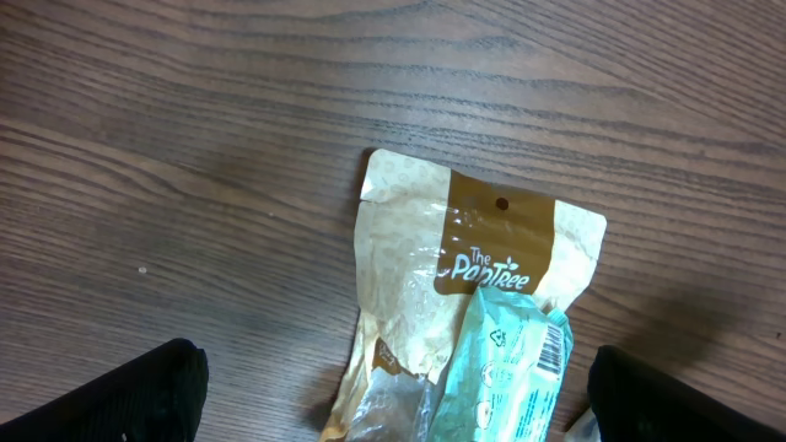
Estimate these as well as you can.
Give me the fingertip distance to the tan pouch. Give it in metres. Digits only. 0.11
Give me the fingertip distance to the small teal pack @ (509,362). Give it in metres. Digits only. 0.13
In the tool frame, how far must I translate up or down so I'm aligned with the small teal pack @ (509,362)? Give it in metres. down 0.08
